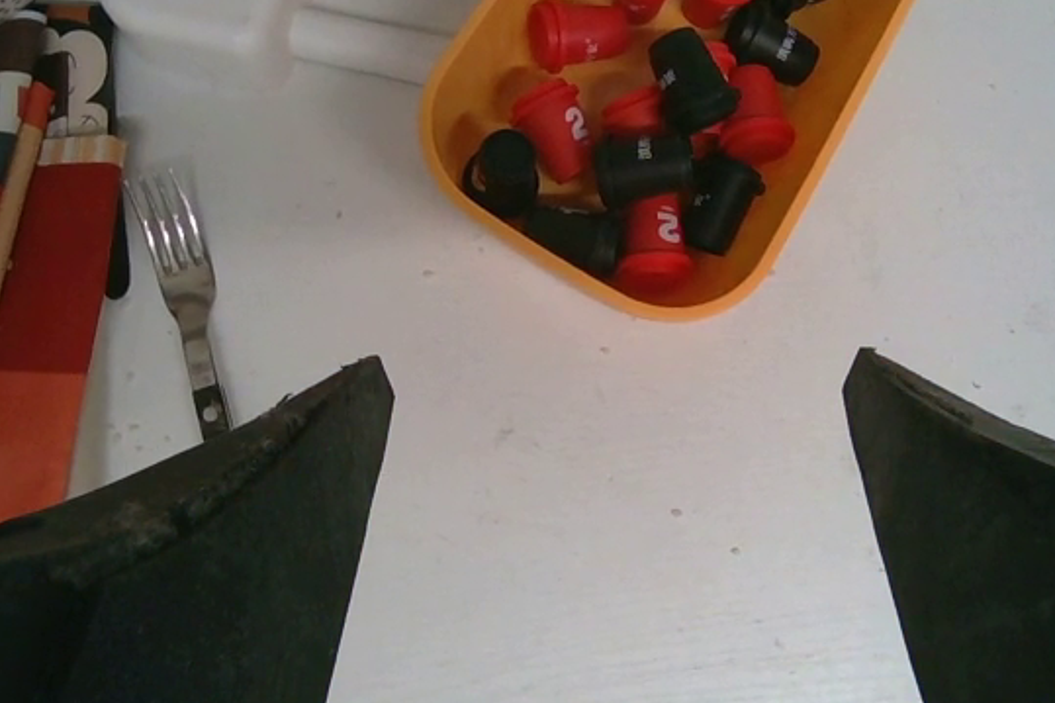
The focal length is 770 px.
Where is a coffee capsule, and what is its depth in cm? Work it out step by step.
Location: (691, 79)
Edge pixels: (664, 35), (710, 126)
Size in the image = √((710 - 664)² + (126 - 35)²) = 102 px
True size ≈ 4.7 cm
Depth = focal length · true size / size in the image = 770 · 4.7 / 102 = 35.5 cm
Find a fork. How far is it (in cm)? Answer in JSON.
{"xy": [183, 277], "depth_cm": 35.1}
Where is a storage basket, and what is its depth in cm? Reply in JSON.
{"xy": [862, 20], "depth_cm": 38.4}
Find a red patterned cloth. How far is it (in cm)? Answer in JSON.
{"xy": [36, 316], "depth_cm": 32.1}
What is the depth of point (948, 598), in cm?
10.0
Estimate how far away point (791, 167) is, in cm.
35.2
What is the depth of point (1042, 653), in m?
0.08
